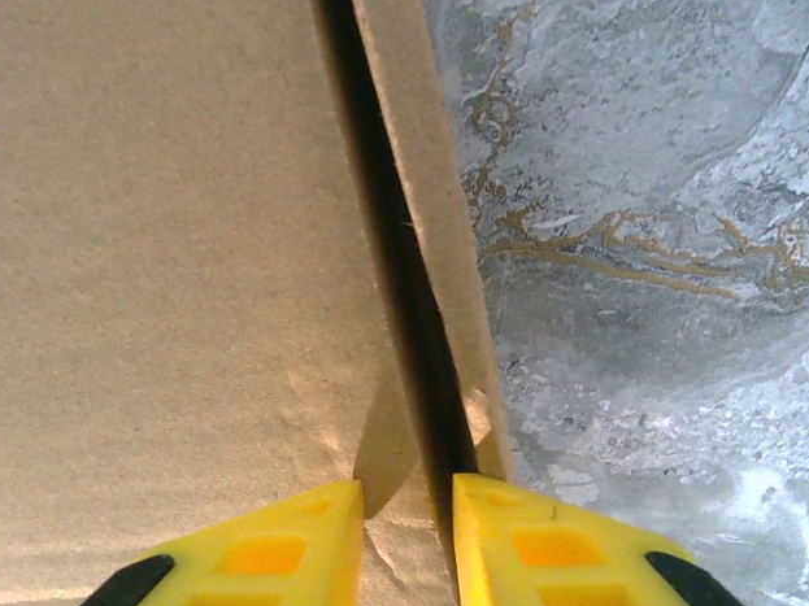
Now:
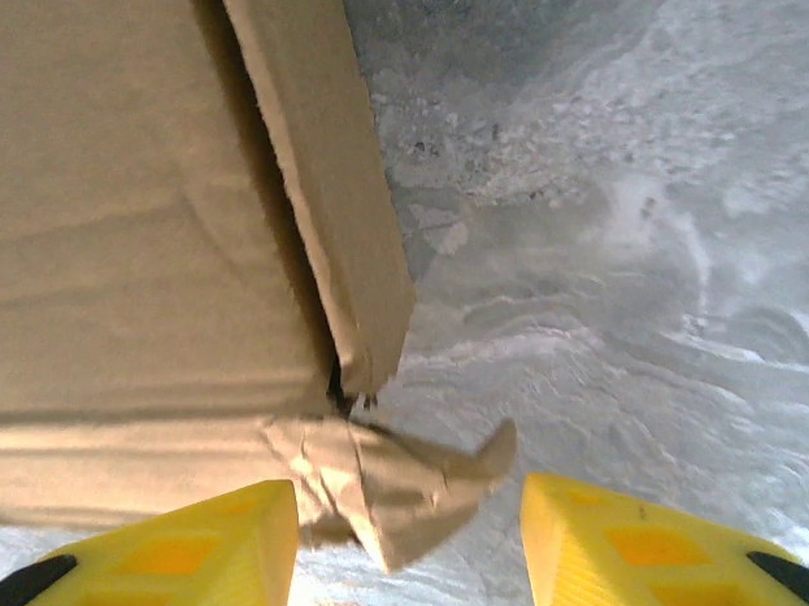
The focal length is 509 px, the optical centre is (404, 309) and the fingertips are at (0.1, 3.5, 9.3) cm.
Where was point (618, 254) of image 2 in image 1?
[735, 526]
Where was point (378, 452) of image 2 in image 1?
out of view
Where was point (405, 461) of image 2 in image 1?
out of view
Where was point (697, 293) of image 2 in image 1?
[803, 564]
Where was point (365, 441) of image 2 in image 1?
out of view
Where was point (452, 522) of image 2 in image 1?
out of view
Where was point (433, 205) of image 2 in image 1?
[570, 467]
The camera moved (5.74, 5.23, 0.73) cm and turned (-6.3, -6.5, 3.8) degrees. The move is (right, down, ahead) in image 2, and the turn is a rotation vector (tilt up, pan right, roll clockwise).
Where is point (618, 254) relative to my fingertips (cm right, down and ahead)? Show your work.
In image 1: (735, 526)
Lens distortion: small
Without the rotation = (735, 526) rotated by (6.3, 6.5, -3.8) degrees = (821, 453)
Disparity in x = 821 − 618 = 203 px
Pixels from centre = 821 − 404 = 417 px
Depth = (focal length × move right − pixels from centre × move ahead) / disparity = (509 × 5.74 − 417 × 0.73) / 203 = (2921.66 − 304.41) / 203 = 2617.25 / 203 = 12.9 cm
Right of the camera = (x − centre x) × depth / focal length = (618 − 404) × 12.9 / 509 = 5.4 cm
Down from the camera = (y − centre y) × depth / focal length = (254 − 309) × 12.9 / 509 = -1.4 cm
Offset = (right, down, depth) − fingertips = (5.4, -1.4, 12.9) − (0.1, 3.5, 9.3) = (5.3, -4.9, 3.6) cm
Between the fingers? no
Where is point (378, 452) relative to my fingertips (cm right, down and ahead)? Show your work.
In image 1: out of view, so can't triangulate
Depth ≈ 10.1 cm
Right of the camera = (x − centre x) × depth / focal length = (378 − 404) × 10.1 / 509 = -0.5 cm
Down from the camera = (y − centre y) × depth / focal length = (452 − 309) × 10.1 / 509 = 2.8 cm
Offset = (right, down, depth) − fingertips = (-0.5, 2.8, 10.1) − (0.1, 3.5, 9.3) = (-0.6, -0.7, 0.8) cm
Between the fingers? maybe
